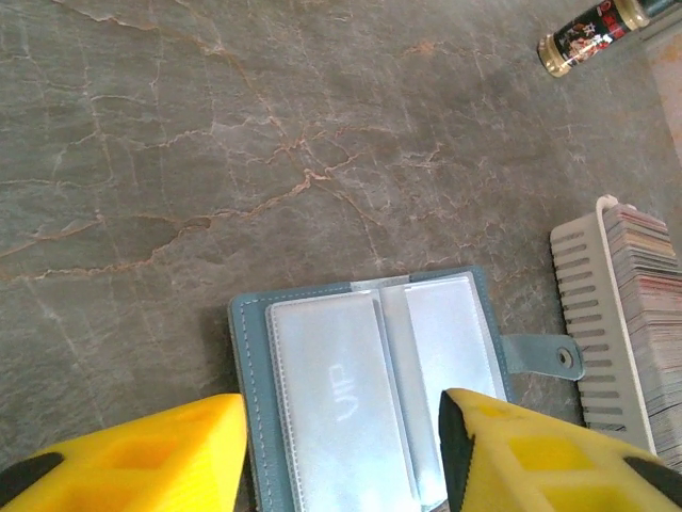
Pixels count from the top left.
Which is farther from the spot the photo was taken from, the spot at (67, 344) or the spot at (658, 69)?
Answer:
spot at (658, 69)
The spot at (38, 310) and the spot at (285, 420): which is further from the camera?
Answer:
spot at (285, 420)
the camera and the spot at (243, 90) more than 40 centimetres apart? True or false?
Answer:
False
What distance is there between the spot at (27, 34) and the spot at (38, 310)? (Unit: cm) Leave out the unit.
Answer:
9.1
